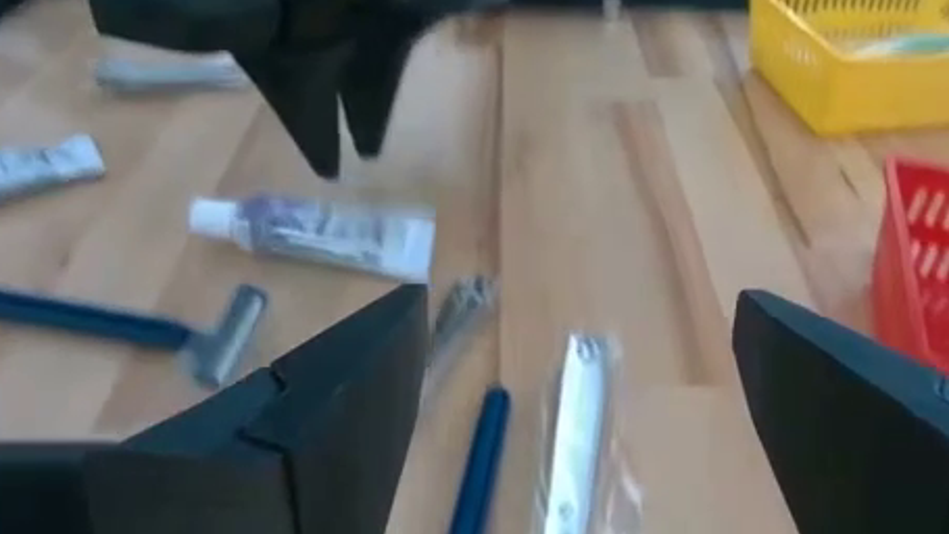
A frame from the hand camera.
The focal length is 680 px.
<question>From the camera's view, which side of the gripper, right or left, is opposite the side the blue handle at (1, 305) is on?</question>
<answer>right</answer>
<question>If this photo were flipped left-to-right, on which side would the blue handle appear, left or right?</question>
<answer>right</answer>
